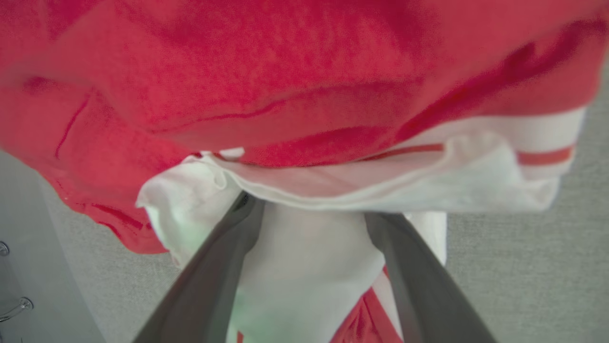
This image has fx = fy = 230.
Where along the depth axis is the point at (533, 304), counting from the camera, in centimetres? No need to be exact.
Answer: 10 centimetres
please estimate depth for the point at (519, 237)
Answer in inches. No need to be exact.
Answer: 4 inches
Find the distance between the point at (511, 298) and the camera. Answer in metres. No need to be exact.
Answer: 0.10 metres
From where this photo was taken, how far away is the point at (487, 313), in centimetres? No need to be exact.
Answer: 11 centimetres
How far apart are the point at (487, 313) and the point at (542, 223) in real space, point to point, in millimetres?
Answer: 51 millimetres
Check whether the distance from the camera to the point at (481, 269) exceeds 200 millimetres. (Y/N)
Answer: N
